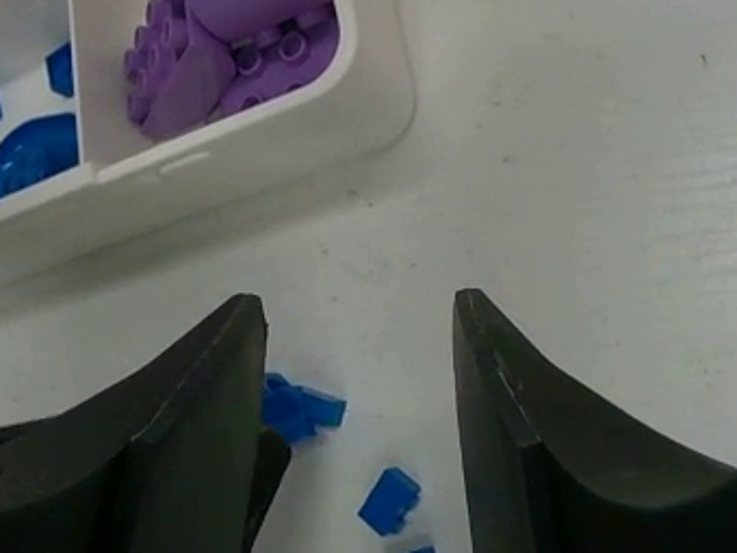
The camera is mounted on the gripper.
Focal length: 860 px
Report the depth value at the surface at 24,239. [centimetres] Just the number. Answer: 27.6
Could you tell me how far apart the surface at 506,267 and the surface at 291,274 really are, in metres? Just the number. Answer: 0.071
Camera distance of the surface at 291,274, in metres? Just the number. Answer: 0.275
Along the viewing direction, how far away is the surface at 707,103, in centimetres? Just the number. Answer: 22.1
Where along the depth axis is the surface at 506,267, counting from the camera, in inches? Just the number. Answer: 9.5
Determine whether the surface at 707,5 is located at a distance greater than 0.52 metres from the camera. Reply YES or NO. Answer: NO
